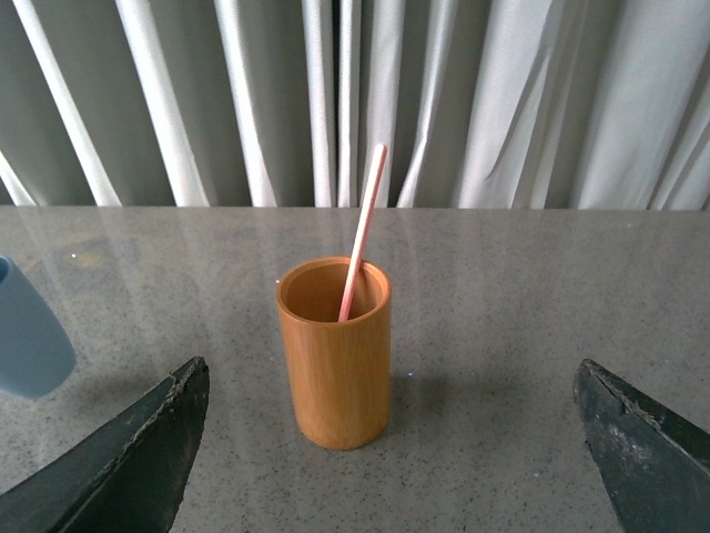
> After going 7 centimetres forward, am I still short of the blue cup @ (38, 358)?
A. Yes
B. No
A
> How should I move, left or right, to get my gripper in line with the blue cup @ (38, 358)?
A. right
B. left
B
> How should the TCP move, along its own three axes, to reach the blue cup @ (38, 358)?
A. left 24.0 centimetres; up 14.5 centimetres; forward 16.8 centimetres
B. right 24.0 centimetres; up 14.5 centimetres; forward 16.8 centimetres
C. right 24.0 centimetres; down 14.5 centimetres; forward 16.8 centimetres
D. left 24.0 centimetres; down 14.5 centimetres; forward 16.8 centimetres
D
